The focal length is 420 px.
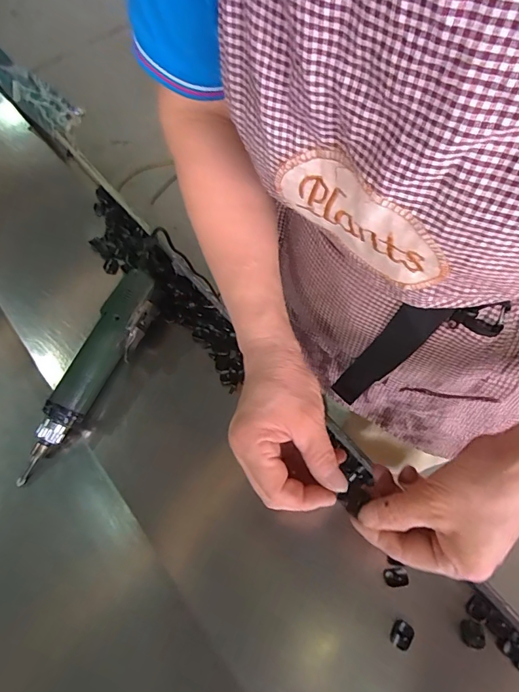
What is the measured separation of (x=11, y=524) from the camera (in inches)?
65.14

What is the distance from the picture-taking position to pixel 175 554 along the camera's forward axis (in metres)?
2.260

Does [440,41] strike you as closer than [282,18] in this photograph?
Yes

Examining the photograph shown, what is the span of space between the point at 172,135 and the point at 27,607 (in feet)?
6.643

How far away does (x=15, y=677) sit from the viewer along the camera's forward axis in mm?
1663

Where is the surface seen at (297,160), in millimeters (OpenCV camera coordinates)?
(21, -104, 238)

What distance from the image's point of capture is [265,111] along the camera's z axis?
8.82 inches

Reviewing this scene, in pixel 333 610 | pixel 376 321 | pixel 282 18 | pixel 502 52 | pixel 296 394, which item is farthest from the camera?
pixel 333 610

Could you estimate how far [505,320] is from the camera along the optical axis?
303 millimetres

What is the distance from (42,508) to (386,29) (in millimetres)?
2026

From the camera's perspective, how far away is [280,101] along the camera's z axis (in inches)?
8.62

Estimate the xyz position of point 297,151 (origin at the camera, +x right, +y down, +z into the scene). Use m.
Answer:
(0.021, -0.108, 0.234)

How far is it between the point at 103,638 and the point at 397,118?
2398 millimetres

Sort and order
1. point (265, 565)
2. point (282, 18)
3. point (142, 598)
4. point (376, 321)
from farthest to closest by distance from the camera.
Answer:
point (142, 598) → point (265, 565) → point (376, 321) → point (282, 18)

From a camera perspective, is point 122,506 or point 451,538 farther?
point 122,506

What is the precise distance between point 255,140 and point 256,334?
13.3 centimetres

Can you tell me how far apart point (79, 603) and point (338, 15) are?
7.685 ft

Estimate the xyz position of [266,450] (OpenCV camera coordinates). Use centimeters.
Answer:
(0.5, 7.1, 28.7)

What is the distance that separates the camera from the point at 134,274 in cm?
47.3

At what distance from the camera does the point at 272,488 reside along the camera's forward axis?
0.288 meters

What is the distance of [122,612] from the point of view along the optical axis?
201.3 centimetres

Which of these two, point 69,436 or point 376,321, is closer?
point 376,321

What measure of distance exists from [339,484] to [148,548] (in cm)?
213.4
